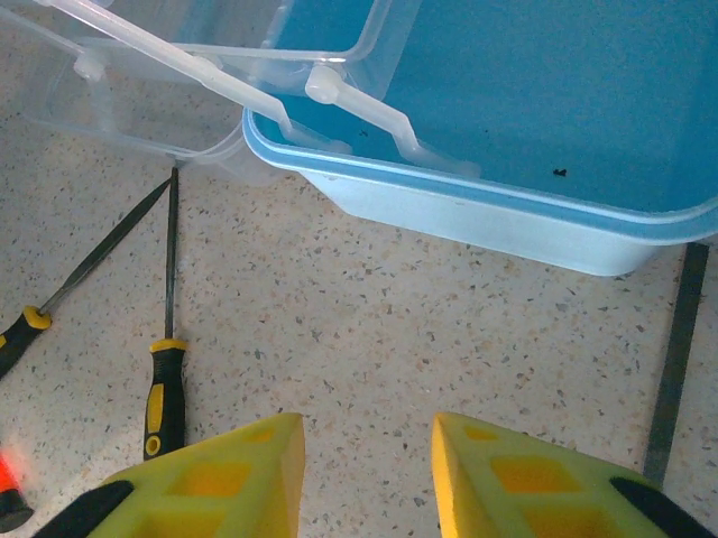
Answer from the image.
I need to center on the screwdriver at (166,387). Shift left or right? left
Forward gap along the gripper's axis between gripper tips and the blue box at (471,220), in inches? 2.9 in
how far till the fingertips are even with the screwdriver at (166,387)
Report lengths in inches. 3.8 in
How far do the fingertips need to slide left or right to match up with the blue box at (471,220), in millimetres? 36 mm to the right
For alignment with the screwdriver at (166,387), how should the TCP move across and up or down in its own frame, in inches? 3.7 in to the left and 2.8 in down
